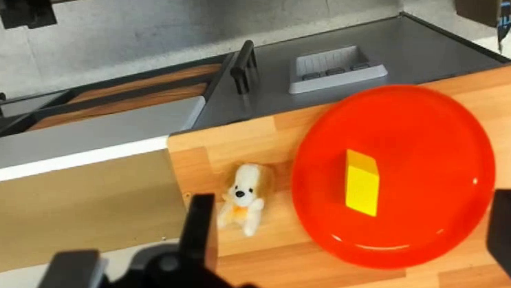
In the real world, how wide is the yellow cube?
It measures about 1.1 in.
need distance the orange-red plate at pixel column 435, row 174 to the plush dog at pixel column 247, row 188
Approximately 6.8 in.
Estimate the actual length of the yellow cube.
About 2.1 in.
